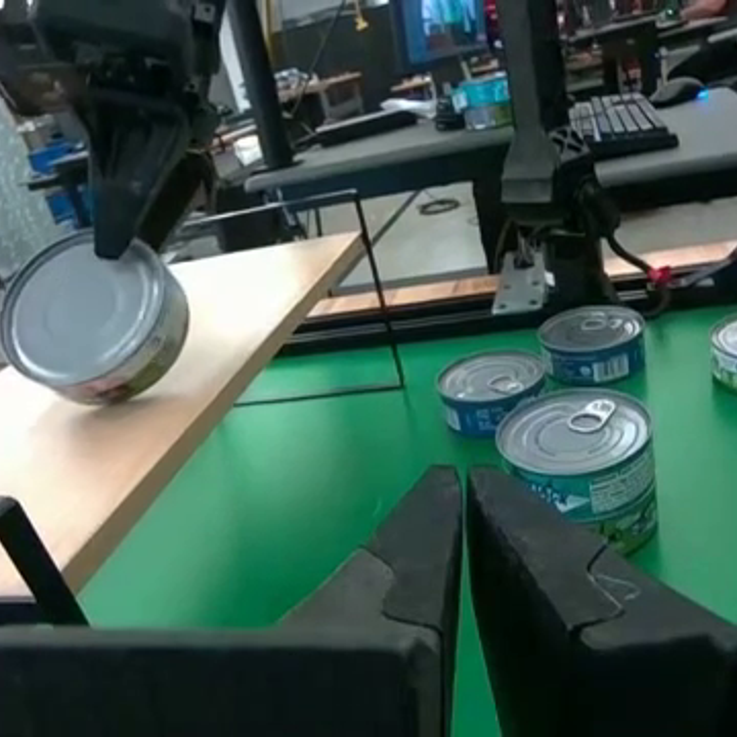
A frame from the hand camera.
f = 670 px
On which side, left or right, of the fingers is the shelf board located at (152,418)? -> left
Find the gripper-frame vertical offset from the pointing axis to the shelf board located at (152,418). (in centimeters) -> 6.8 cm down
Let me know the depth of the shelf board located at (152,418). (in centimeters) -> 30.6 cm
